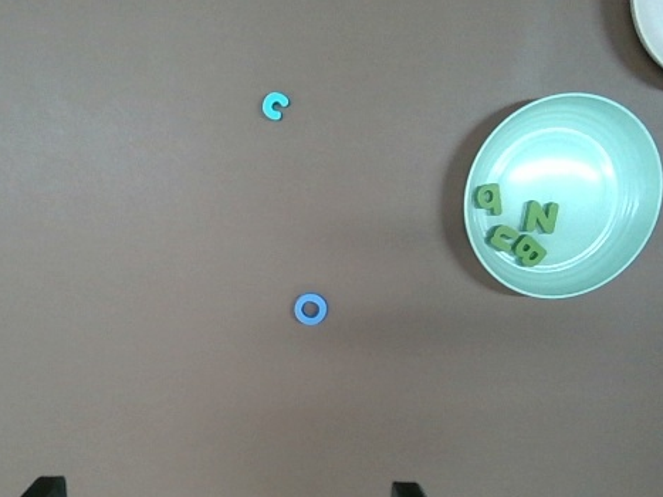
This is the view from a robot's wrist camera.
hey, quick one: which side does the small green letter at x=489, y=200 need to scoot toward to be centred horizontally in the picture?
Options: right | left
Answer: left
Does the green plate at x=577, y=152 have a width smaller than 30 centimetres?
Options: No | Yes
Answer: Yes
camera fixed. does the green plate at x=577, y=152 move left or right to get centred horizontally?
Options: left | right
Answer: left
